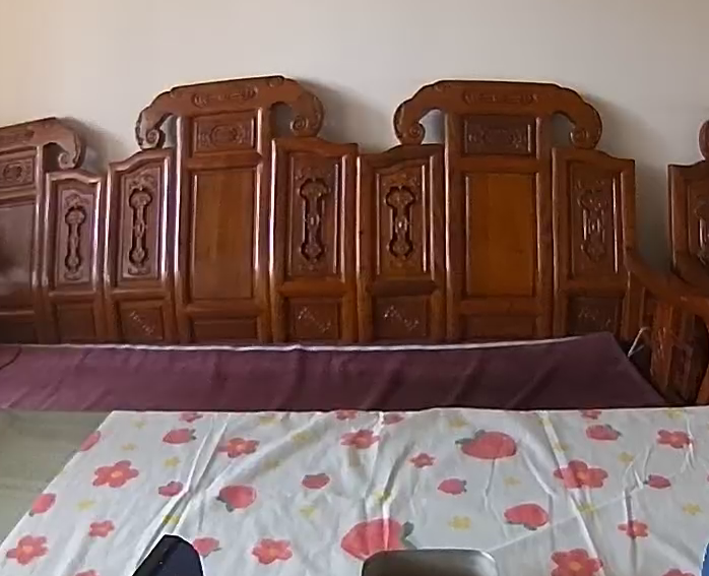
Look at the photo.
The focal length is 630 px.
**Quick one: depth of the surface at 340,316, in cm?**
157.7 cm

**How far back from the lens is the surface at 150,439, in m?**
0.880 m

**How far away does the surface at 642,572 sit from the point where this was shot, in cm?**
53.8 cm

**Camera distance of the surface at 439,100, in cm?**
151.6 cm

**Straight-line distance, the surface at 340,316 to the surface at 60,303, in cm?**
83.0 cm

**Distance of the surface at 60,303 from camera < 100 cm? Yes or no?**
no

